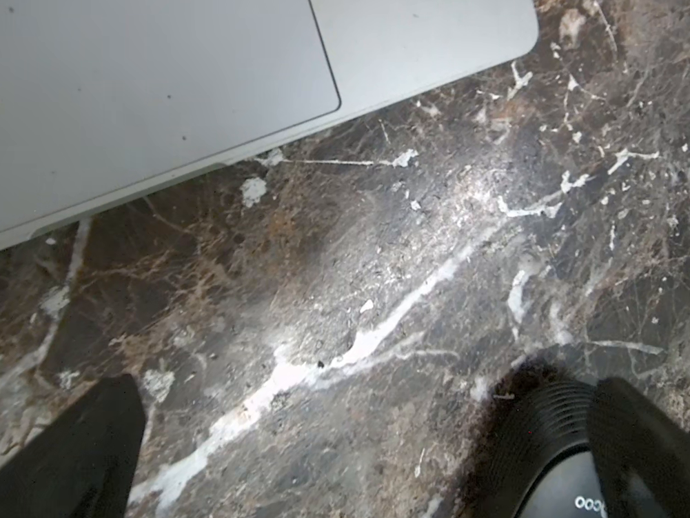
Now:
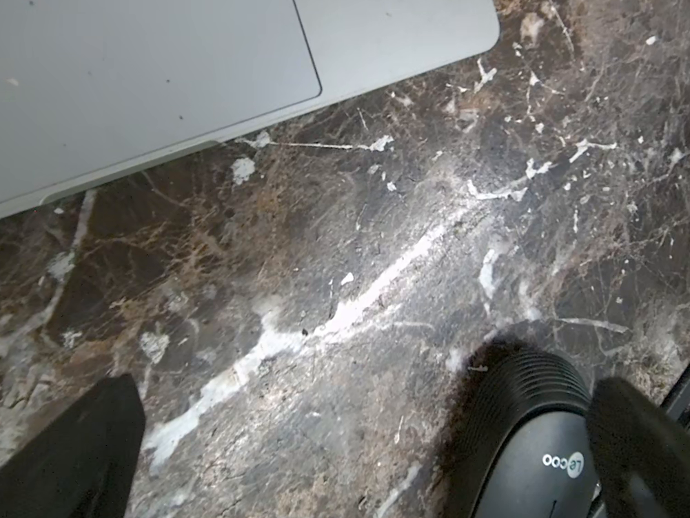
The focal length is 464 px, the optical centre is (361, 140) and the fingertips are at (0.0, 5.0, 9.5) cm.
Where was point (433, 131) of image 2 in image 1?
[462, 143]
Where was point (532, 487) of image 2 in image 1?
out of view
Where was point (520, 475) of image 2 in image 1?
[551, 516]
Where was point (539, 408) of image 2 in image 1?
[574, 447]
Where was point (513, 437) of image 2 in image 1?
[545, 476]
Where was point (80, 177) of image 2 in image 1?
[72, 208]
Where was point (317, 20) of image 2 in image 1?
[335, 21]
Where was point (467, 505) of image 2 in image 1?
out of view
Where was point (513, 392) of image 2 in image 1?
[546, 427]
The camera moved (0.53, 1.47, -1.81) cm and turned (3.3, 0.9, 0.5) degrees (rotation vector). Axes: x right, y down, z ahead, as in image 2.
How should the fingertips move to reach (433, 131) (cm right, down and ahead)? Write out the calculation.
Match in image 1: (462, 143)
Lens distortion: small
Without the rotation = (462, 143) rotated by (-3.3, -0.9, -0.5) degrees = (455, 169)
Parallax in y = 169 - 131 = 38 px
Pixels from centre = 169 - 140 = 29 px
Depth = (focal length * move down - pixels from centre * move ahead) / parallax = (464 * 1.47 - 29 * (-1.81)) / 38 = (682.08 - (-52.49)) / 38 = 734.57 / 38 = 19.3 cm
Right of the camera = (x - centre x) * depth / focal length = (433 - 361) * 19.3 / 464 = 3.0 cm
Down from the camera = (y - centre y) * depth / focal length = (131 - 140) * 19.3 / 464 = -0.4 cm
Offset = (right, down, depth) - fingertips = (3.0, -0.4, 19.3) - (0.0, 5.0, 9.5) = (3.0, -5.4, 9.8) cm
Would closing now pinch that exact spot? no
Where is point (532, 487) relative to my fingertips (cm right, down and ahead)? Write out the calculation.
Match in image 1: out of view, so can't triangulate
Depth by eye ~ 17.7 cm
Right of the camera ~ 6.6 cm
Down from the camera ~ 12.4 cm
Offset = (right, down, depth) - fingertips = (6.6, 12.4, 17.7) - (0.0, 5.0, 9.5) = (6.6, 7.4, 8.2) cm
Would closing now pinch that exact spot? no
